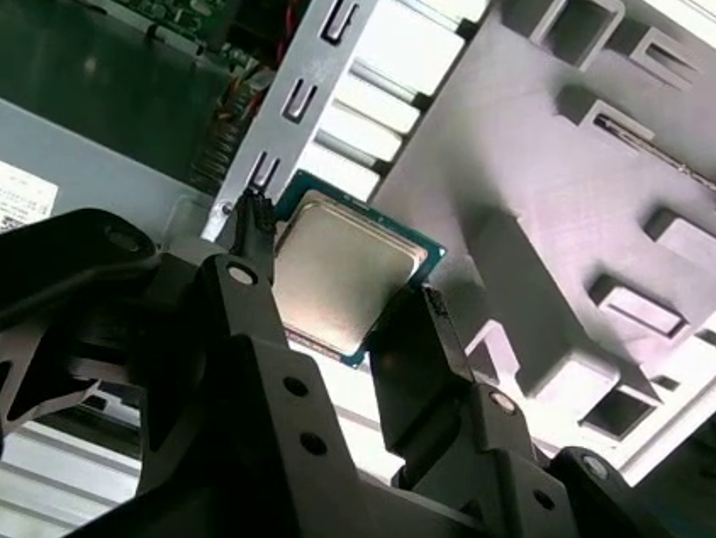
[request] Does this frame include the cpu? Write 1 for yes and 0 for no.
[reply] 1
